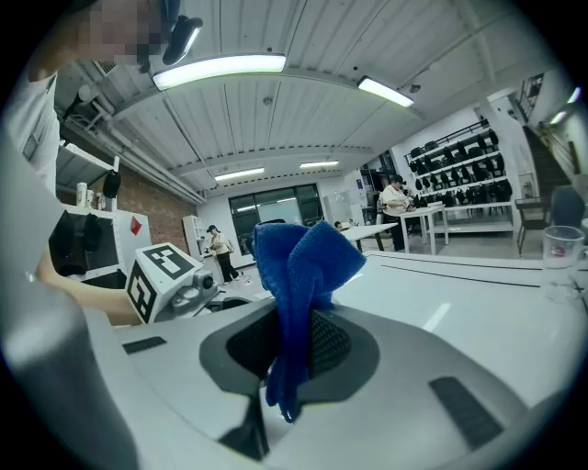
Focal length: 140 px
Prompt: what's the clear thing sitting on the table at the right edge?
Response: a clear cup

Prompt: Pixel (241,209) nearer to the lens than the blue terry cloth at (299,266)? Format: JSON
Response: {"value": false}

Prompt: What's the depth to pixel (220,184) (metres)? Format: JSON
Response: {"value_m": 3.78}

Prompt: Tell me the distance between the camera and pixel (238,207). (Unit: metres) Format: JSON
Response: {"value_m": 4.24}

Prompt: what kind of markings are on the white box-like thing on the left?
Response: it has black and white square marker patterns on its faces.

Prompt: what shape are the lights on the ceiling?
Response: they're long and narrow, like bars.

